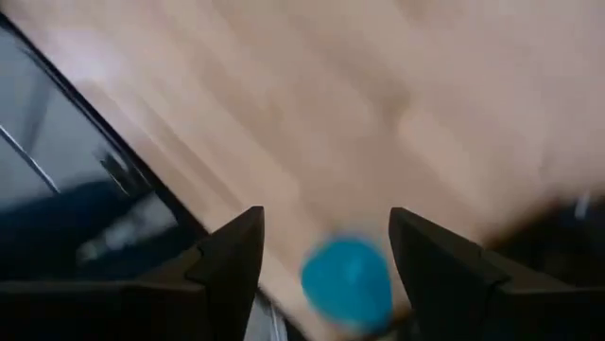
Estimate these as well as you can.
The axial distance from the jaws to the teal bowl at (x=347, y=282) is 21.3 centimetres.
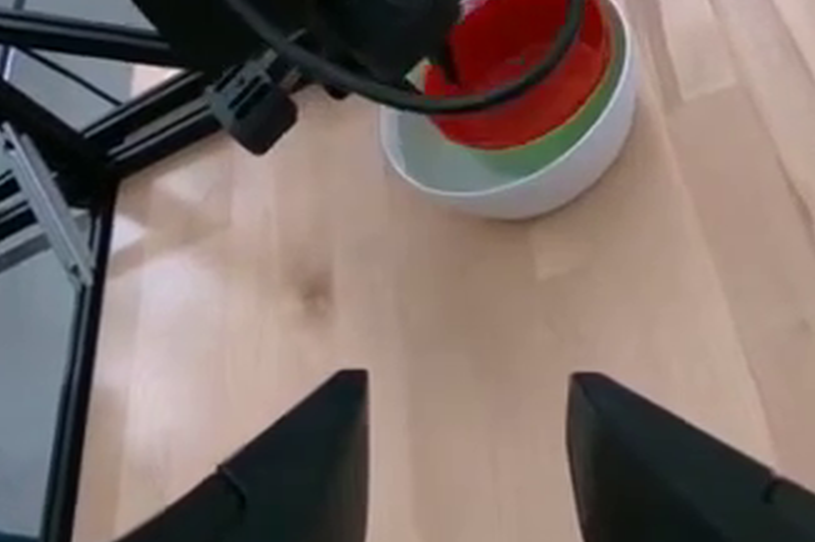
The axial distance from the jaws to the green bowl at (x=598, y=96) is 36.3 centimetres.
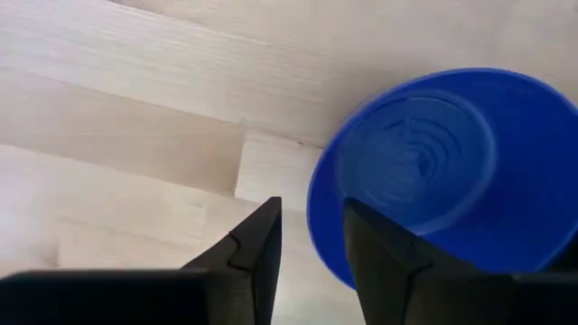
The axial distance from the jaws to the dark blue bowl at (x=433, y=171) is 5.5 centimetres.
